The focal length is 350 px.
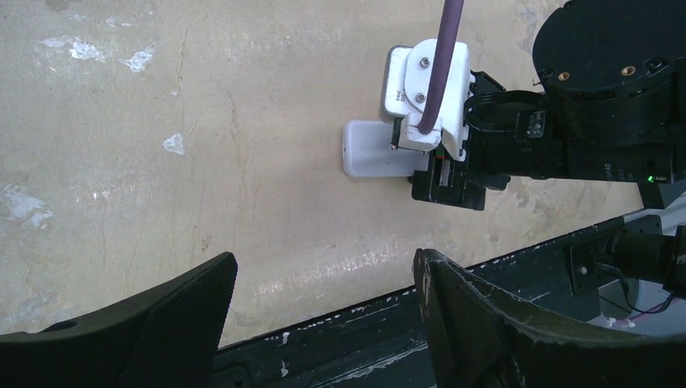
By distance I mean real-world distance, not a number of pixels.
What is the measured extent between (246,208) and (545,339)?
0.276 m

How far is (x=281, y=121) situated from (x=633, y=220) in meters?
0.532

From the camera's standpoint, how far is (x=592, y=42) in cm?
14.7

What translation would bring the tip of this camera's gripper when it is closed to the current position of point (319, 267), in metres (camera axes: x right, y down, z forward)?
(-0.019, 0.043, 0.186)

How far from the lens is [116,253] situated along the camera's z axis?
0.889ft

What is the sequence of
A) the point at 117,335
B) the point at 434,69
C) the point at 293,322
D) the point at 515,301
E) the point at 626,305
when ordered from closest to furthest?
the point at 117,335
the point at 515,301
the point at 434,69
the point at 293,322
the point at 626,305

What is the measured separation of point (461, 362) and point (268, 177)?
243mm

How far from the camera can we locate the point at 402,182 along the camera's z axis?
364 millimetres

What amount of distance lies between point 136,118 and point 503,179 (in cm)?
29.5

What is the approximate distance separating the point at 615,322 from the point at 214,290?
578 mm

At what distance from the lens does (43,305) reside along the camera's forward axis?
255mm

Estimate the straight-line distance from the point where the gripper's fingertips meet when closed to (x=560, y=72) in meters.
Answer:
0.129

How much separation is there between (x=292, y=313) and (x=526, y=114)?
0.834 feet

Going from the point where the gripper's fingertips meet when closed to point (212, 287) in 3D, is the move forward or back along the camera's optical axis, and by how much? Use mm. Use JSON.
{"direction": "back", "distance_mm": 27}

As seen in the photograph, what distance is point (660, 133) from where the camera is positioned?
16.5 centimetres

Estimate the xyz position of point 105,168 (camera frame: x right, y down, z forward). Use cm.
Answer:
(-18.8, -2.2, 26.7)

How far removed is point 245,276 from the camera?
1.011ft

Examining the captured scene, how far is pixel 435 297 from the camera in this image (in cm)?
12.4

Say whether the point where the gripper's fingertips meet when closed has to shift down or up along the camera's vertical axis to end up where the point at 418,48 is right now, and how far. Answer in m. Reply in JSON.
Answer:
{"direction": "up", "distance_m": 0.105}

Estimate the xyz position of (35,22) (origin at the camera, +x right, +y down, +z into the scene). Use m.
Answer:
(-0.226, -0.126, 0.249)

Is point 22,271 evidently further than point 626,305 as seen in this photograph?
No

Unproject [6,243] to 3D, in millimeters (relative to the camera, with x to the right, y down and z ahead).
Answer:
(-244, 33, 246)

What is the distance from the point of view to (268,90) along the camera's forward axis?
1.020 ft

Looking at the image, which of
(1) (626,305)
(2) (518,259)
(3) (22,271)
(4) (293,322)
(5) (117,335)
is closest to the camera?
(5) (117,335)

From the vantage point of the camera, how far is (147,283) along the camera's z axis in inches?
11.01

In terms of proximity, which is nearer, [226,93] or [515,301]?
[515,301]

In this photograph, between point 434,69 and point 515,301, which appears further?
point 434,69
